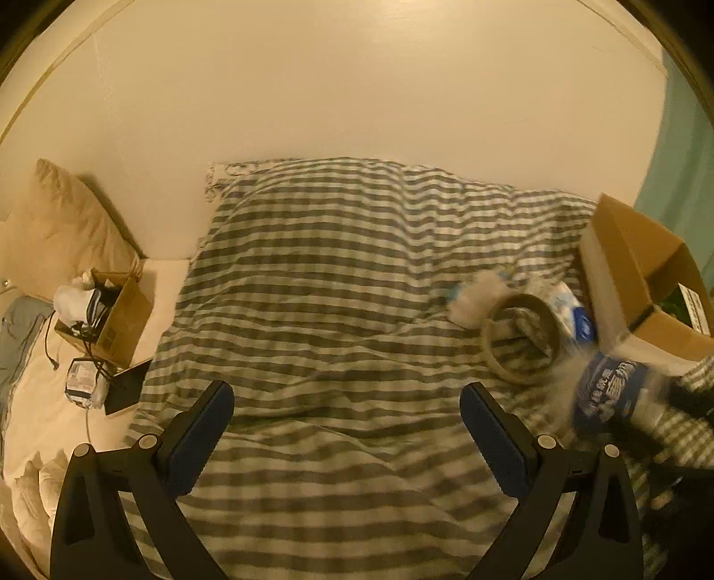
Input: Checking: how far is the smaller cardboard box at column 116, row 317 from my camera right now (centimetres)? Say it as you would aloud.
Output: Thirty-five centimetres
Input: How far is the tape roll at column 522, row 339 to the spot at pixel column 516, row 391 (centimetres)? Say it as you would aloud.
Output: Six centimetres
Input: whether the white wad at column 478, row 299 is farther from the viewer than the spot at pixel column 201, row 435
Write 1 for yes and 0 for no.
Output: 1
Input: The plain wall at column 357, row 89 and the white wad at column 478, row 299: distance (centimetres)? Say it as you would aloud.
Output: Thirty-two centimetres
Input: Tell me how far into the scene the tape roll at column 522, row 339 sits, measured from the camera. (in centimetres) Say it as you would aloud.
Output: Twenty-four centimetres
